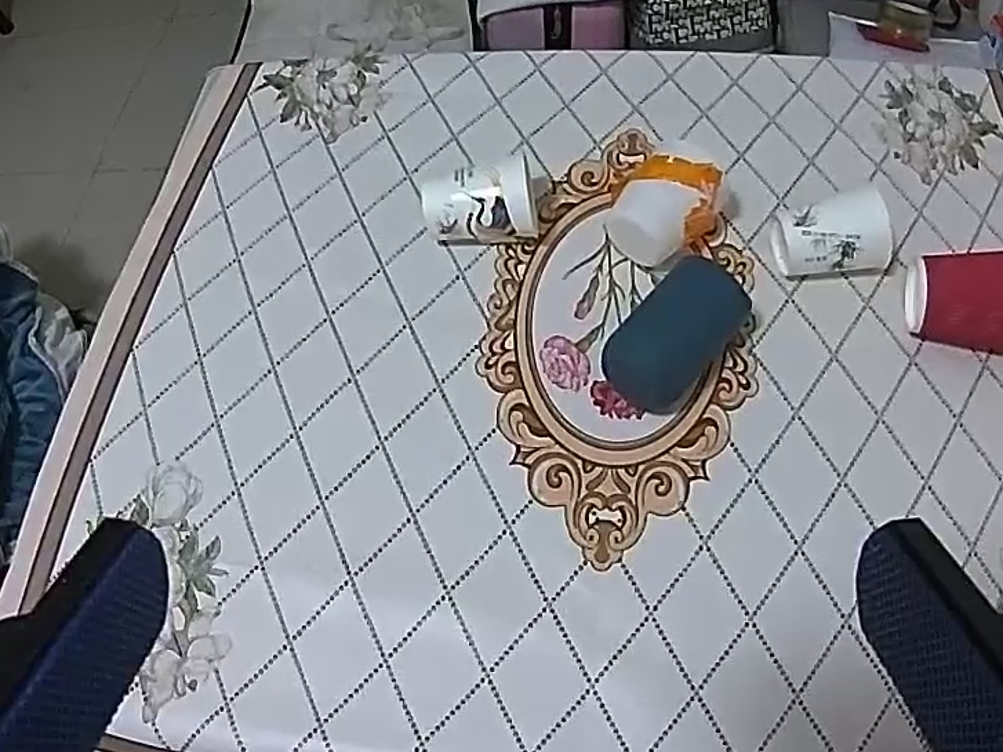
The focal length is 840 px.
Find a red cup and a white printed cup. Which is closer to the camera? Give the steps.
Red cup: pixel (987, 301), depth ≈ 58.2 cm
White printed cup: pixel (473, 202), depth ≈ 68.9 cm
Comparison: 58.2 < 68.9
Answer: red cup
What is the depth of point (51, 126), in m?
2.01
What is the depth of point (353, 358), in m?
0.67
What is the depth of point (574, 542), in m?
0.56
